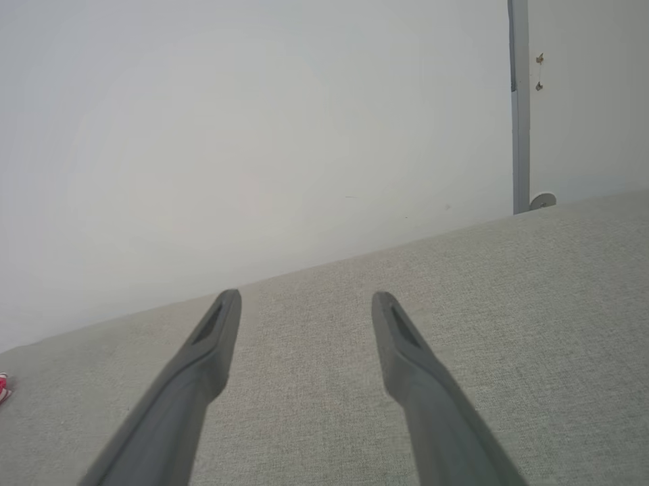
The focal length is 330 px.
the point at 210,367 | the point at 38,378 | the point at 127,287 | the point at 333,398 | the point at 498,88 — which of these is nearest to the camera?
the point at 210,367

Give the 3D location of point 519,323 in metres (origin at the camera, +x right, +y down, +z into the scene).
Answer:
(0.144, 0.060, 0.250)

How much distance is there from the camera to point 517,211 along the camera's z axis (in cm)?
57.8

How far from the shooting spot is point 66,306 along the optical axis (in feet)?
2.106

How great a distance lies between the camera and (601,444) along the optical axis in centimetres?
16.9

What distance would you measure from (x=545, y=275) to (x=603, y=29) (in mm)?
426

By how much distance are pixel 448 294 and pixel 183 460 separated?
275mm

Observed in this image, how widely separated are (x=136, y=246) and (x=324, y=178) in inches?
14.20

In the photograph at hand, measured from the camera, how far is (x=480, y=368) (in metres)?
0.225

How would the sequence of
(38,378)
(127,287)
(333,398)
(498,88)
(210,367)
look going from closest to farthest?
(210,367) < (333,398) < (38,378) < (498,88) < (127,287)

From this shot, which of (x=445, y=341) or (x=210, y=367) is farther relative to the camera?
(x=445, y=341)

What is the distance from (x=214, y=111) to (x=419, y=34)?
29.4 centimetres

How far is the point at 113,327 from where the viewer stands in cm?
44.5

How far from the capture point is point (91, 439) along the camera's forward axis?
260mm

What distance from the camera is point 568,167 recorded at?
0.570 m

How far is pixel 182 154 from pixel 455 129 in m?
0.410

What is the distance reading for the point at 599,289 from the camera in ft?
0.847

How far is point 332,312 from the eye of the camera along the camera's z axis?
1.056ft

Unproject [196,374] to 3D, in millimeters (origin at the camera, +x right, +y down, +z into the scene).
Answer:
(-30, 31, 75)

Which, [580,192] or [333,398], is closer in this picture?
[333,398]

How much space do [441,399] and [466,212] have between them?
54.3 cm

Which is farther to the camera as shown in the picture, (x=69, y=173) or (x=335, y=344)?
(x=69, y=173)

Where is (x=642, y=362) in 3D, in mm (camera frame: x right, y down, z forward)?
(192, 72, 200)
